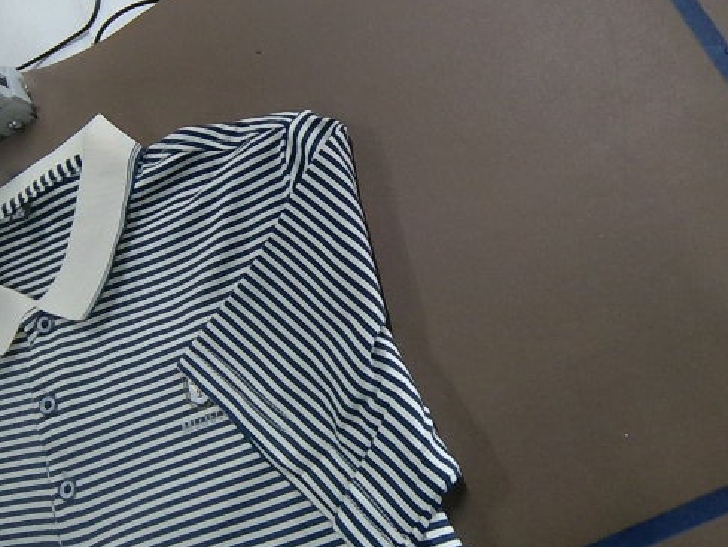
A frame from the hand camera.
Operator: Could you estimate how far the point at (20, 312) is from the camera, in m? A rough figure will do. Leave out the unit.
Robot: 0.44
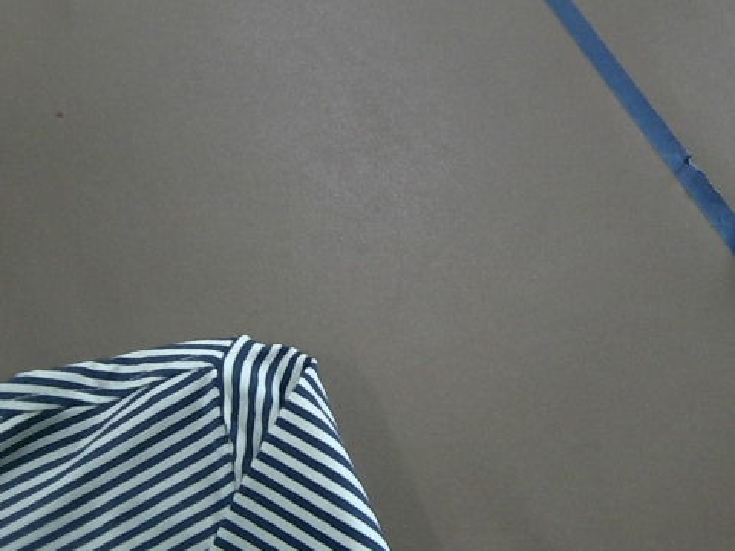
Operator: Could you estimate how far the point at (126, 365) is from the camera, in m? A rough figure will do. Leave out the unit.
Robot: 0.26
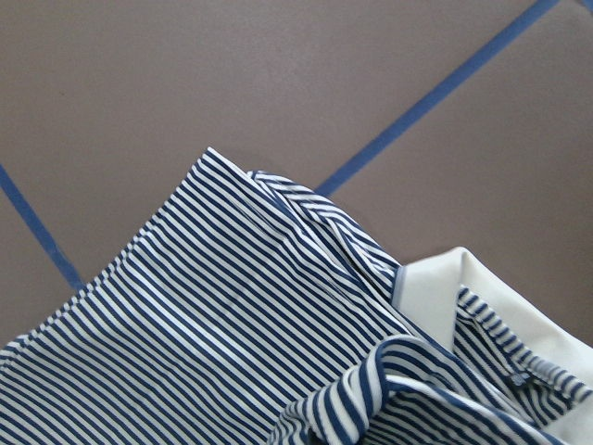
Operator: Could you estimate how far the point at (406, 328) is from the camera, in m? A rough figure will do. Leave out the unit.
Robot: 0.26
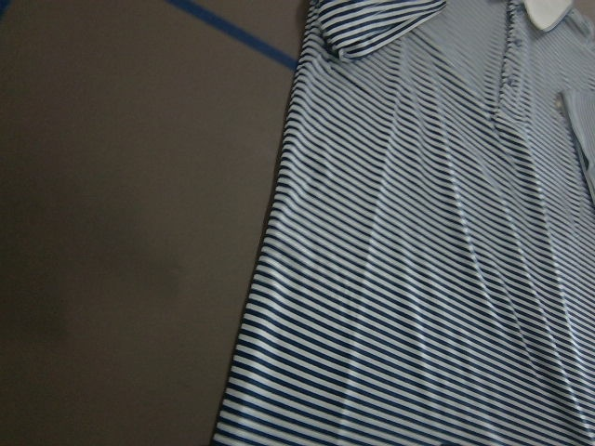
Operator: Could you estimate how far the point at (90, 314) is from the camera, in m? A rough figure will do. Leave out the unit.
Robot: 0.22
